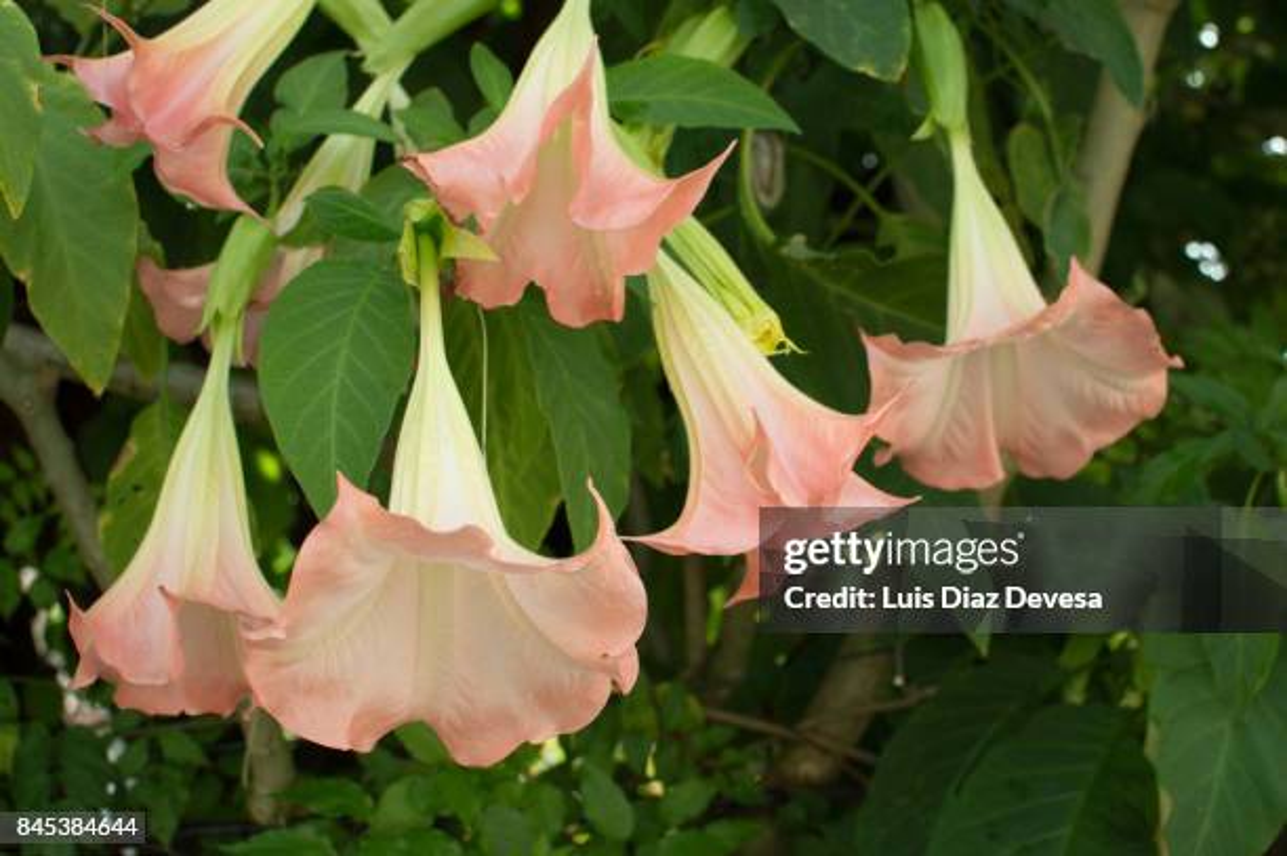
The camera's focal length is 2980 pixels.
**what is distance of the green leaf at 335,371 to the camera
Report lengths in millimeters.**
1173 mm

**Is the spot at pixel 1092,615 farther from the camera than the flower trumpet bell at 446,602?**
yep

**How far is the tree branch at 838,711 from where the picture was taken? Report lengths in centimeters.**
178.7 cm

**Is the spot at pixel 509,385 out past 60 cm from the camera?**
yep

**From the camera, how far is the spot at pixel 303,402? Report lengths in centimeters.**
117.0 cm

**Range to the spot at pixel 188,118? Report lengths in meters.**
1.202 m

